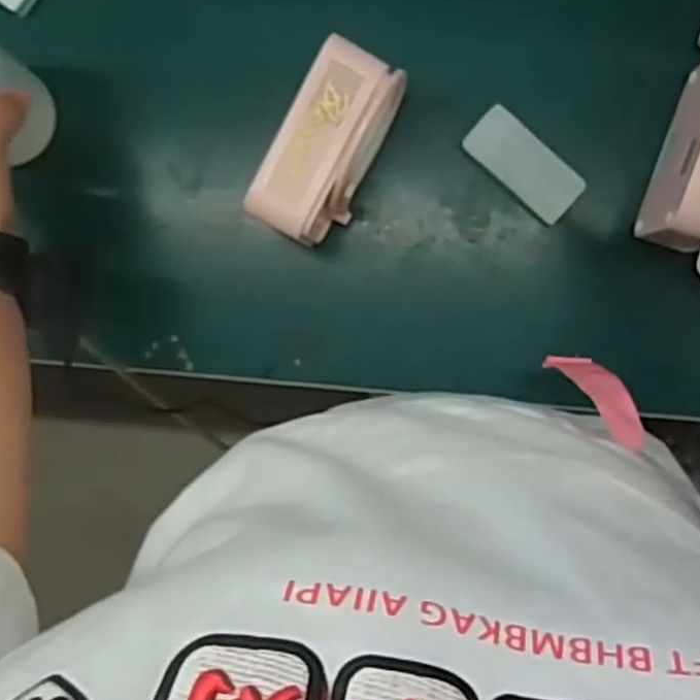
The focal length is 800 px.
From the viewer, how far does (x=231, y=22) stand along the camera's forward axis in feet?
2.283

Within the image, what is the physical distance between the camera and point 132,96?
68.8 cm

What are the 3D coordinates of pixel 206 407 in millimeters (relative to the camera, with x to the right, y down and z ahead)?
(-120, 51, 693)

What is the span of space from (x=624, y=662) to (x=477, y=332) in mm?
413

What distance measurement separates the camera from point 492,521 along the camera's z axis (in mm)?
274

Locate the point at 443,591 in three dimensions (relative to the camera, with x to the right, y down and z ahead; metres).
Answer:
(0.028, 0.071, 0.227)

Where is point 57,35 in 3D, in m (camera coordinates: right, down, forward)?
(-0.220, -0.238, 0.644)

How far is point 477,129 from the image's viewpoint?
1.906 feet

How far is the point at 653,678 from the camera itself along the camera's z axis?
21.1cm

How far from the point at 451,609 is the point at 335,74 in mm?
380

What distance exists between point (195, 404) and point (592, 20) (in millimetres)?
472

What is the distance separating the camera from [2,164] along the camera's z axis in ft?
1.650

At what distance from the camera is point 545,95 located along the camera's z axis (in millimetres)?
679

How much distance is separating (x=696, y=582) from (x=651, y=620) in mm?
40

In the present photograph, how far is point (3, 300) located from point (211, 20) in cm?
33.1

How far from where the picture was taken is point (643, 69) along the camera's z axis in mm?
657

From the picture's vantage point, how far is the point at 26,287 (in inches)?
19.87
